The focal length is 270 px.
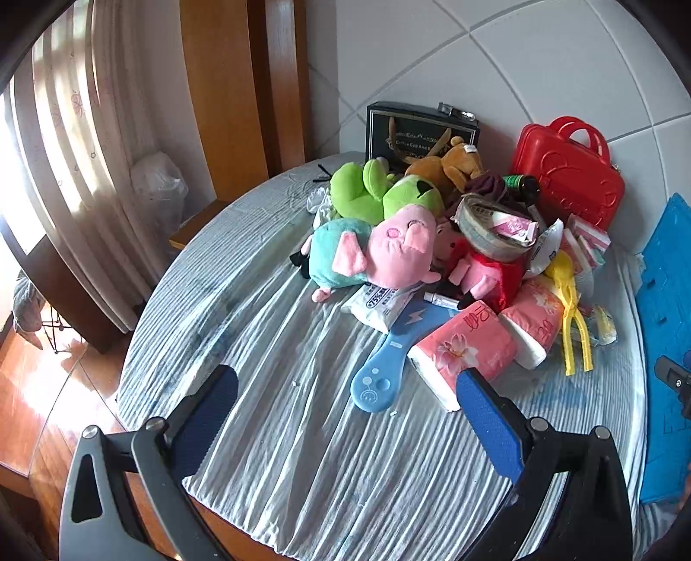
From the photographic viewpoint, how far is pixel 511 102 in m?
0.437

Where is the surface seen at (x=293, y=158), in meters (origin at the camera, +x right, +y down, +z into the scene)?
(-0.155, -0.406, 0.729)

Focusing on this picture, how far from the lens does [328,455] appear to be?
0.238m

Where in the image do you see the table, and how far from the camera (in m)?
[277, 354], 0.316 m

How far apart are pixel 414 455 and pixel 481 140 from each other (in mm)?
721

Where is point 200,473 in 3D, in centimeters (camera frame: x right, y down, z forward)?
(-16.3, 20.6, 21.5)

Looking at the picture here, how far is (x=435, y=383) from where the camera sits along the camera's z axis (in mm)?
261

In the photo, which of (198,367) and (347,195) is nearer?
(198,367)

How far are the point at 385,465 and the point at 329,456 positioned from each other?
59 mm

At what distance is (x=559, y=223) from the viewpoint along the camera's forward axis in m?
0.283

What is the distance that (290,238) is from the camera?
1.483 ft

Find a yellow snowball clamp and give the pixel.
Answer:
(570, 302)

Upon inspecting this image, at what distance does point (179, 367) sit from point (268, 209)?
364 millimetres

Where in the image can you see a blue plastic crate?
(665,302)

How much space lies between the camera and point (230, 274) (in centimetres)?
41.0

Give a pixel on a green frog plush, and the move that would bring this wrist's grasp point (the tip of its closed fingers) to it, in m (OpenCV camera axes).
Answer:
(380,194), offset (0.059, -0.190, 0.275)

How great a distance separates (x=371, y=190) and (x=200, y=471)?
460 mm

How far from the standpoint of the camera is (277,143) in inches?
27.62

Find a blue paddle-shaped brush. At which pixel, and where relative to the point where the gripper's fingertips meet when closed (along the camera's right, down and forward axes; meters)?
(385,367), offset (0.047, 0.051, 0.161)

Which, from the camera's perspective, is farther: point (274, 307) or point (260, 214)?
point (260, 214)

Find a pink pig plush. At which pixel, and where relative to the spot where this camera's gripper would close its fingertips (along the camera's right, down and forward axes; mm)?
(389, 250), offset (53, -82, 173)

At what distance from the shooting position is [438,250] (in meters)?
0.352

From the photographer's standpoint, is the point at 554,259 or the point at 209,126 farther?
the point at 209,126
